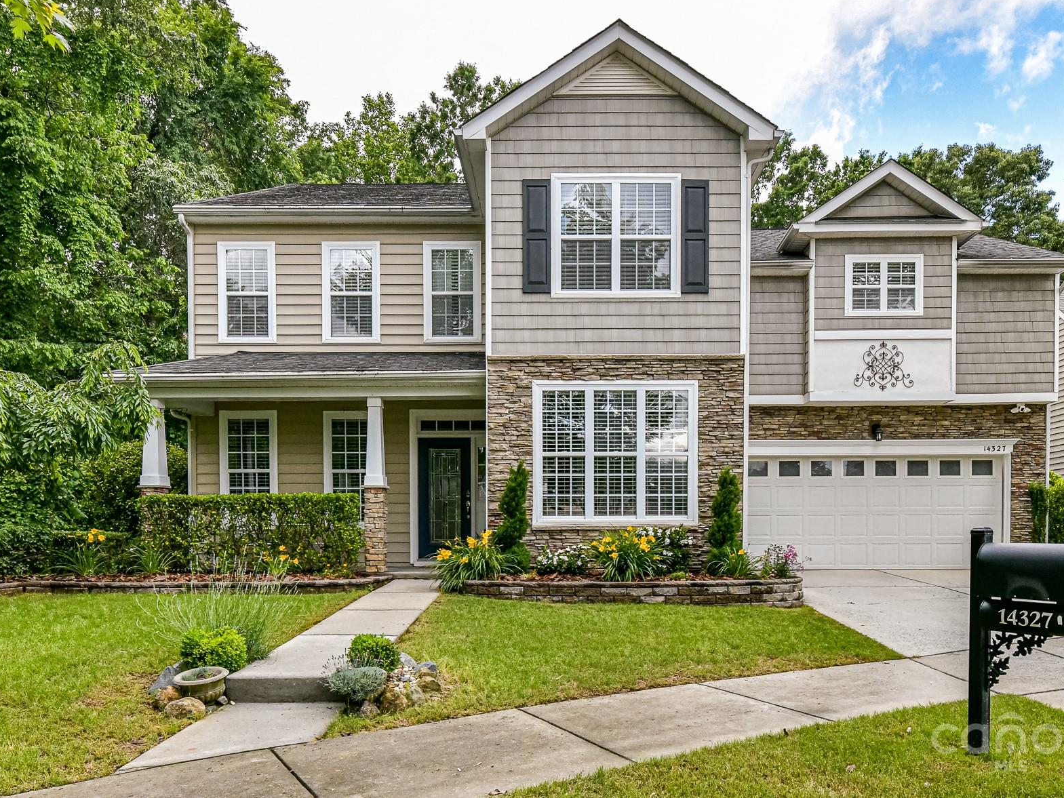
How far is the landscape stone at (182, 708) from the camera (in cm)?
555.1
